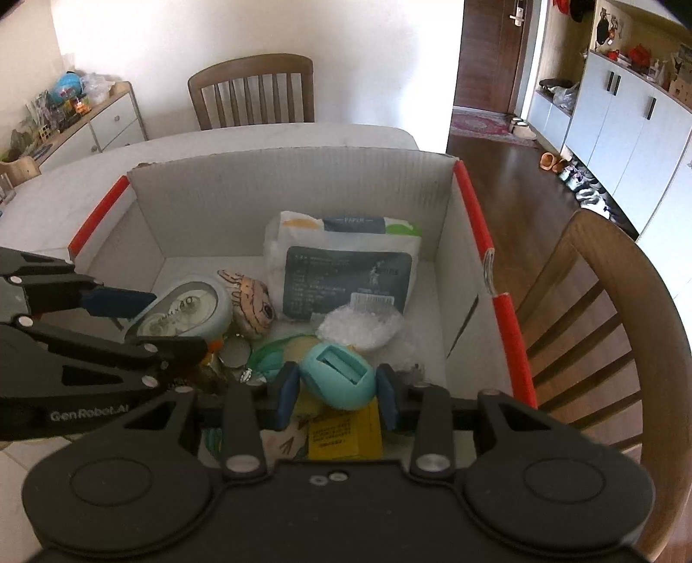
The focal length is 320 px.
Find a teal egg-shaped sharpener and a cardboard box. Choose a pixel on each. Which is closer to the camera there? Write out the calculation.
Teal egg-shaped sharpener: at (337, 376), depth ~ 13.5 cm
Cardboard box: at (285, 182), depth ~ 23.3 cm
Comparison: 13.5 < 23.3
Closer to the camera: teal egg-shaped sharpener
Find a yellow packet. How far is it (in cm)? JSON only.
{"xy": [344, 428], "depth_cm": 15.5}
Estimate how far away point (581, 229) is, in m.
0.34
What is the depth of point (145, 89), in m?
0.94
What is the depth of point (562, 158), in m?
1.78
